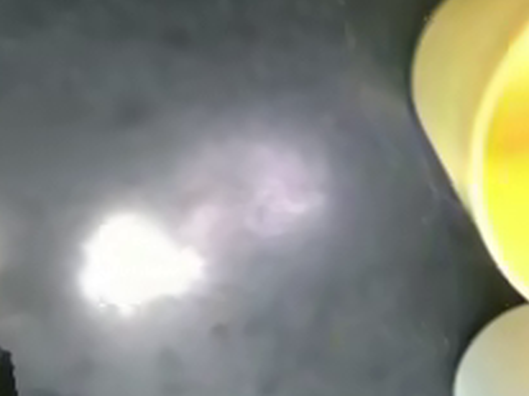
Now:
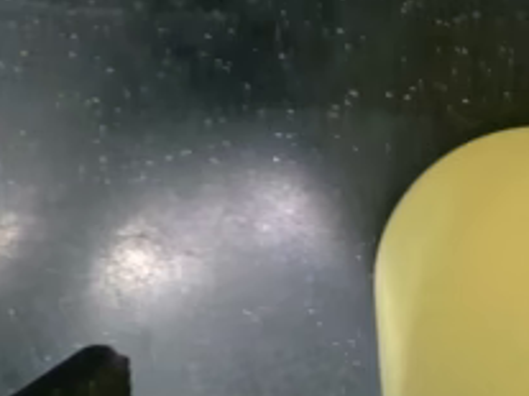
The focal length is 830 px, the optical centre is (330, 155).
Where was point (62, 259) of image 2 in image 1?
[198, 75]
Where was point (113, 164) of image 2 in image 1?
[231, 6]
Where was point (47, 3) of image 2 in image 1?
out of view
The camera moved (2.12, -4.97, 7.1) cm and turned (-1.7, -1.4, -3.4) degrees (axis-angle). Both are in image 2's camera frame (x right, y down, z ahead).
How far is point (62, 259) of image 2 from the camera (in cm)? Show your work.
In image 1: (198, 75)
Lens distortion: small
Corrected for the turn = (198, 75) rotated by (1.7, 1.4, 3.4) degrees = (224, 43)
Parallax in y = 43 - 259 = -216 px
Pixels from centre = 43 - 155 = -112 px
Depth = (focal length * move down - pixels from centre * move ahead) / parallax = (830 * (-4.97) - (-112) * 7.1) / (-216) = (-4125.1 - (-795.2)) / (-216) = -3329.9 / (-216) = 15.4 cm
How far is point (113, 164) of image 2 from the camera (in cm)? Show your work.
In image 1: (231, 6)
Lens distortion: small
Corrected for the turn = (231, 6) rotated by (1.7, 1.4, 3.4) degrees = (261, -24)
Parallax in y = -24 - 164 = -188 px
Pixels from centre = -24 - 155 = -179 px
Depth = (focal length * move down - pixels from centre * move ahead) / parallax = (830 * (-4.97) - (-179) * 7.1) / (-188) = (-4125.1 - (-1270.9)) / (-188) = -2854.2 / (-188) = 15.2 cm
